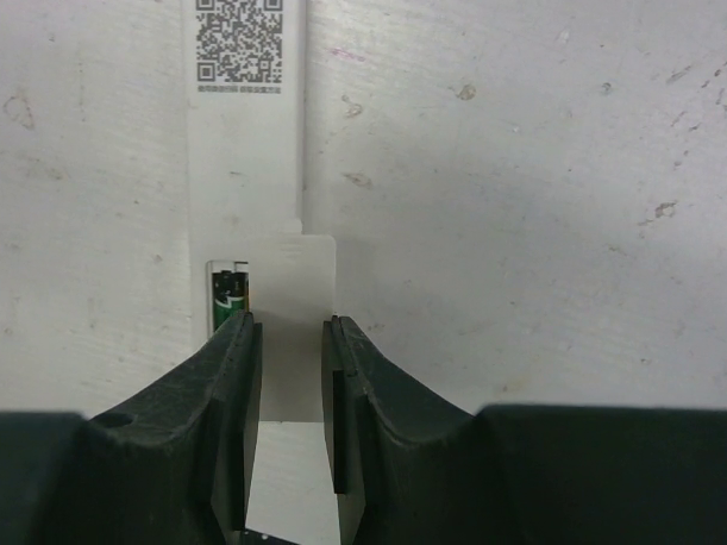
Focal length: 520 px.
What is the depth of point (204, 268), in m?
0.17
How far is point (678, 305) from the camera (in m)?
0.18
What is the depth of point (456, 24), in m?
0.16
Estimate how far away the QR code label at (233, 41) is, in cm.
15.3
